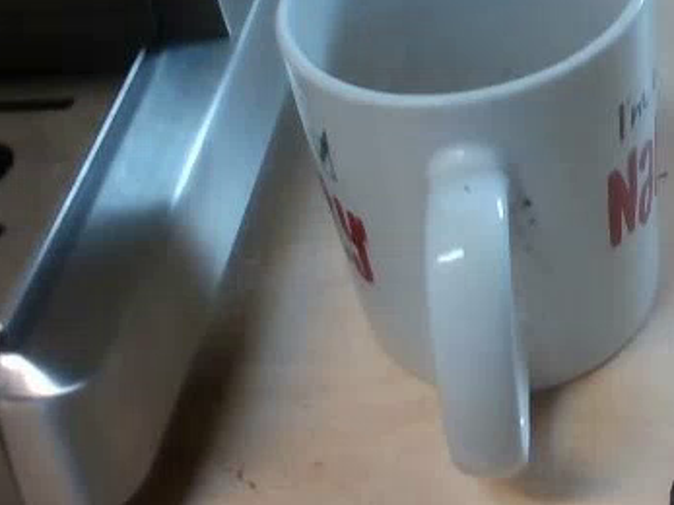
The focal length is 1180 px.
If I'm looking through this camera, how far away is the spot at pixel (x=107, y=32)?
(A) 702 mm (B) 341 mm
B
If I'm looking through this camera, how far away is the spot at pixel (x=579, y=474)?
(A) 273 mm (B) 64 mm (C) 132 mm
A
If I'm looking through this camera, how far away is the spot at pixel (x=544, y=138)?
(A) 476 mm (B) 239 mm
B
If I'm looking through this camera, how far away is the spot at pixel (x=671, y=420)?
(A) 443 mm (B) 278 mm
B
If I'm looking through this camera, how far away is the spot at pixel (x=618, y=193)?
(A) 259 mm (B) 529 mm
A
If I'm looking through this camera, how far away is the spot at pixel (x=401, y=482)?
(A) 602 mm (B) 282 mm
B
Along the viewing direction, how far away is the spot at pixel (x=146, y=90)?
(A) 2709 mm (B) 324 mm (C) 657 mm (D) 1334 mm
B
